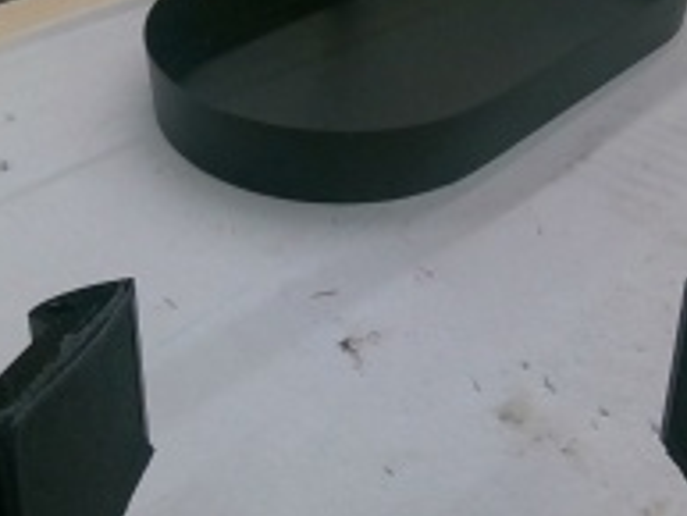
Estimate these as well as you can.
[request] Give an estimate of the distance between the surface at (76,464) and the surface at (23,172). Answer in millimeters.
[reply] 231
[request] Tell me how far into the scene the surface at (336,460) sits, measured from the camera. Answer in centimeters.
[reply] 19.8
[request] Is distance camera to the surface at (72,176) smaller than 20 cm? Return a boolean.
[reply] False
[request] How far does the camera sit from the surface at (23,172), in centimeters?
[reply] 28.8
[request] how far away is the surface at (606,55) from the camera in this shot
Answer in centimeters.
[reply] 32.9
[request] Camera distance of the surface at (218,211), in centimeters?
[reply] 27.3
